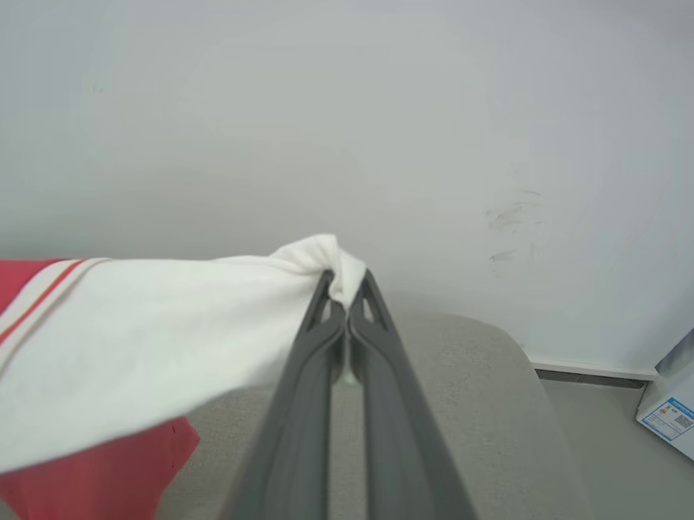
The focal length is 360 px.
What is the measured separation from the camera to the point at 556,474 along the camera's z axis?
39.6 cm

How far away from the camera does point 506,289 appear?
2.471 ft

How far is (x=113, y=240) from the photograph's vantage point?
2.423ft

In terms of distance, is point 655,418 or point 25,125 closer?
point 25,125

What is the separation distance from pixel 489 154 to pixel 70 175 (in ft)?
2.519

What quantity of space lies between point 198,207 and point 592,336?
92.2cm

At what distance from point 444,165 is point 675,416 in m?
0.761

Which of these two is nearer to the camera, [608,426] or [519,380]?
[519,380]

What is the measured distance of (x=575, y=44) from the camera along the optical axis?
1.567ft

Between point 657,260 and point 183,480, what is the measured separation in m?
0.875

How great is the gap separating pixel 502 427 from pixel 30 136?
2.935ft

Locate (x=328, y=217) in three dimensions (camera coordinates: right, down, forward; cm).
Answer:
(-3.6, -8.1, 67.1)

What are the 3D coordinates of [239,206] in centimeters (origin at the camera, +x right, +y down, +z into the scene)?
(-20.6, -10.2, 66.9)

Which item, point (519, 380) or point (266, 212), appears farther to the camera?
point (266, 212)

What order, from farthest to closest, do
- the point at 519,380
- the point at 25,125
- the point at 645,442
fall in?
the point at 645,442
the point at 25,125
the point at 519,380

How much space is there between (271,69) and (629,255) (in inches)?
29.10

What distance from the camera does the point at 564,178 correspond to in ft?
1.954

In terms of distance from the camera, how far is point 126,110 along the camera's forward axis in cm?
57.2

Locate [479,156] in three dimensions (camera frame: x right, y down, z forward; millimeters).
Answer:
(219, -173, 583)

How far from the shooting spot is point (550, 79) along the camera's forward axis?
1.660 ft

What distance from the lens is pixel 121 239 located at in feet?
2.410

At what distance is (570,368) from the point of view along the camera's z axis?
875 millimetres

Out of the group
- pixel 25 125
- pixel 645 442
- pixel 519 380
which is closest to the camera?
pixel 519 380
